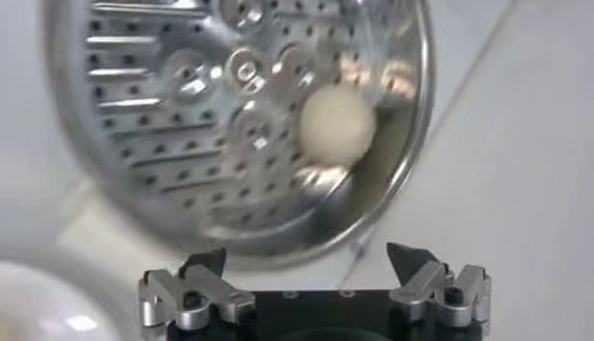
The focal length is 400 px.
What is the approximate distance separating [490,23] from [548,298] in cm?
51.0

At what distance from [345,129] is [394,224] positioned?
30.9 centimetres

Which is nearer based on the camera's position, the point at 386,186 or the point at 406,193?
the point at 386,186

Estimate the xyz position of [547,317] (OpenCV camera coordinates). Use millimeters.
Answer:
(250, 146, 399)

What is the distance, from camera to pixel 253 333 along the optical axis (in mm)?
143

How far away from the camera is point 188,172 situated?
0.322m

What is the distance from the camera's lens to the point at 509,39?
27.30 inches

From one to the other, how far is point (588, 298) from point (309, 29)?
372 millimetres

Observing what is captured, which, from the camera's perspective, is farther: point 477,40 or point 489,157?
point 477,40

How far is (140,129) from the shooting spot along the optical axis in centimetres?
29.9

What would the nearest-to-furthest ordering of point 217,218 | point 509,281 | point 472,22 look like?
1. point 217,218
2. point 509,281
3. point 472,22

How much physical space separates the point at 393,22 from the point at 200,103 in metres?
0.192

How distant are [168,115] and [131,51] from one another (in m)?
0.053

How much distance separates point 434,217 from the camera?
56.8 centimetres

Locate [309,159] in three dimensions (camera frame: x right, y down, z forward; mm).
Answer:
(11, -10, 375)

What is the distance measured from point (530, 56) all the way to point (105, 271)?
67.8cm

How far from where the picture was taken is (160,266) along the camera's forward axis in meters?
0.262

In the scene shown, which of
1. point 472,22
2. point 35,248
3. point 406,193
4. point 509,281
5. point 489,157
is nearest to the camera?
point 35,248

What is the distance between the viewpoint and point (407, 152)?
1.156 feet

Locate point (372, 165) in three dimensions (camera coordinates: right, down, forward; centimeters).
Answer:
(6.9, -0.5, 36.5)

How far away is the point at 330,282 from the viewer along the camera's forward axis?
58.2 centimetres

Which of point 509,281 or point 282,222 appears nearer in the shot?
point 282,222

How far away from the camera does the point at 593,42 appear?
0.573m
